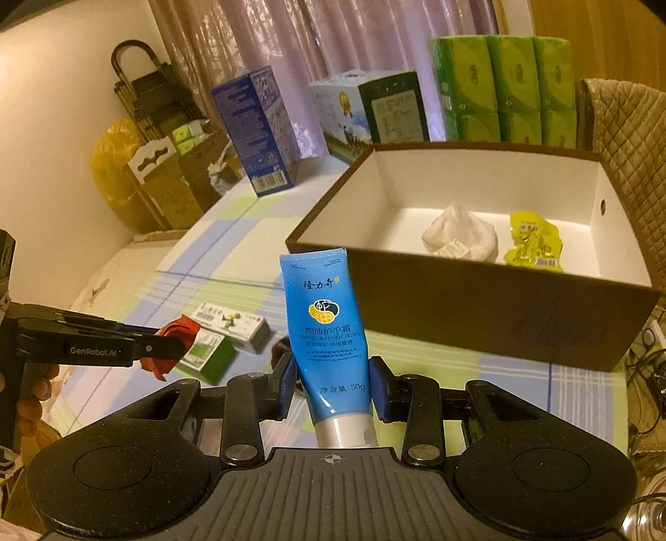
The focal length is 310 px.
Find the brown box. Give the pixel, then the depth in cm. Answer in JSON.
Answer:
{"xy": [491, 310], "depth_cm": 23.3}

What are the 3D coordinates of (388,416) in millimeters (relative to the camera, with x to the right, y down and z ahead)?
(18, 41, 94)

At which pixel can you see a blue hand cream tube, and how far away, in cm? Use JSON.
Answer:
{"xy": [325, 329], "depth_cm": 14.7}

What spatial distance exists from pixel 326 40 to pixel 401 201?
1.238 m

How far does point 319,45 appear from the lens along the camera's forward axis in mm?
1176

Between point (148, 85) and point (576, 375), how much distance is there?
2.317 metres

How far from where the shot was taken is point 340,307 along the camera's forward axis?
0.507 ft

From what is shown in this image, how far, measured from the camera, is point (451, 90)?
0.385 m

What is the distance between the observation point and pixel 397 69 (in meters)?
1.197

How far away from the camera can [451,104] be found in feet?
1.327

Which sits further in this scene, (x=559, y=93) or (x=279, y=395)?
(x=559, y=93)

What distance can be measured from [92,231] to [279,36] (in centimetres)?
148.9

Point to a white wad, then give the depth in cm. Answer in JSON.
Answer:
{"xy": [460, 239], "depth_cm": 34.6}

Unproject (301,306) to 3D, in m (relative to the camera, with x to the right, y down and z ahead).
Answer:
(-0.015, 0.009, 0.156)

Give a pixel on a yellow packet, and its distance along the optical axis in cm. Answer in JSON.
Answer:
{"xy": [531, 244], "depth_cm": 33.1}

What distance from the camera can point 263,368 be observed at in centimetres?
34.8

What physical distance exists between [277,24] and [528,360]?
1735 millimetres

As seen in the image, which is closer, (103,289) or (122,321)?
(122,321)

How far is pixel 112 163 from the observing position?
1253mm

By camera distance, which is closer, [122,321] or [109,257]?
[122,321]

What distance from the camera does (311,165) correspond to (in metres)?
0.749
